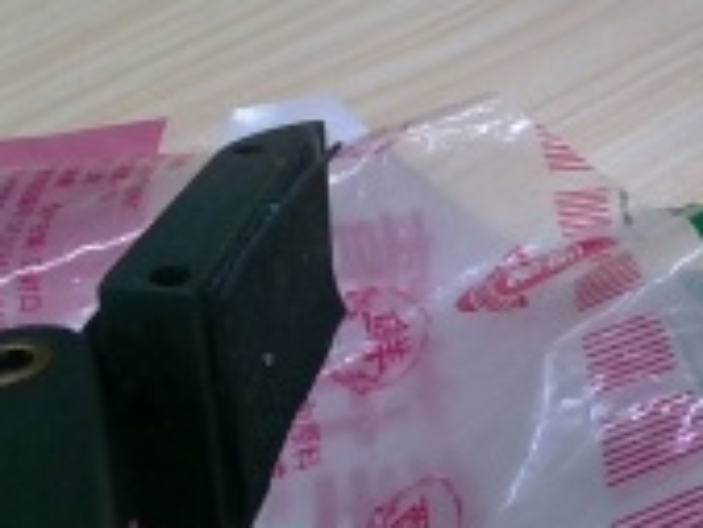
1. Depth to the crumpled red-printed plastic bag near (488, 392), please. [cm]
About 13.4 cm
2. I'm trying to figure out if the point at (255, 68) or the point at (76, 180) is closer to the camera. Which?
The point at (76, 180)
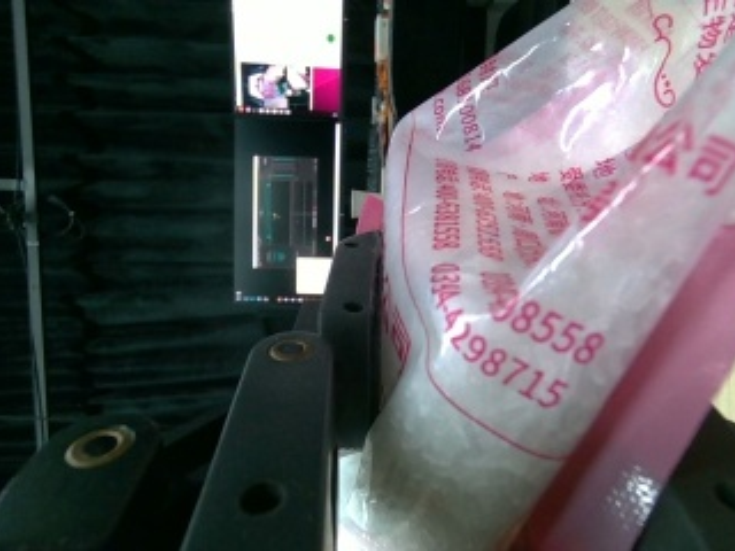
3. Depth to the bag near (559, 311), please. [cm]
About 6.0 cm
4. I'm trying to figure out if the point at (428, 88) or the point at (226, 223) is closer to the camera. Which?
The point at (428, 88)
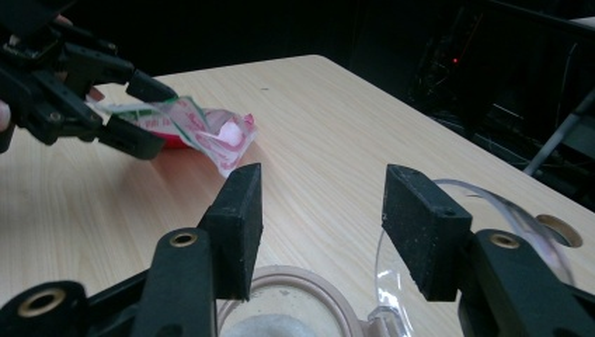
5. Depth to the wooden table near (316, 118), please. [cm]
About 48.0 cm
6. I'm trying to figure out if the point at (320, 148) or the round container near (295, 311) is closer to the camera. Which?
The round container near (295, 311)
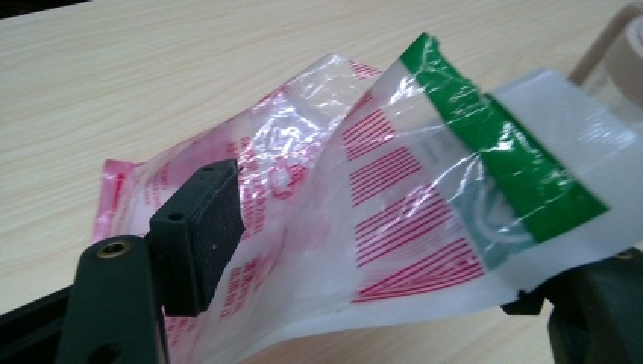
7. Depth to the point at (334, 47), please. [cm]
About 31.8 cm
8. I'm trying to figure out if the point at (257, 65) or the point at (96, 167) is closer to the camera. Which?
The point at (96, 167)
